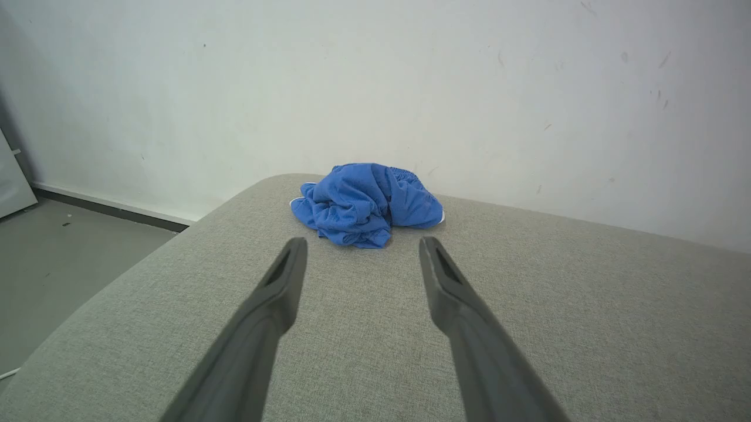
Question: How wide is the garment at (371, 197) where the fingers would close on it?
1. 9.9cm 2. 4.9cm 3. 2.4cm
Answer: 1. 9.9cm

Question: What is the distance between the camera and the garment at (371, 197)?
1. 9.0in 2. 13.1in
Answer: 2. 13.1in

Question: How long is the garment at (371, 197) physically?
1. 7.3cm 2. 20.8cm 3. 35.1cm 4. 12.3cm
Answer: 2. 20.8cm

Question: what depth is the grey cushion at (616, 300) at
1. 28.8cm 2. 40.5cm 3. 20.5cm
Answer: 1. 28.8cm

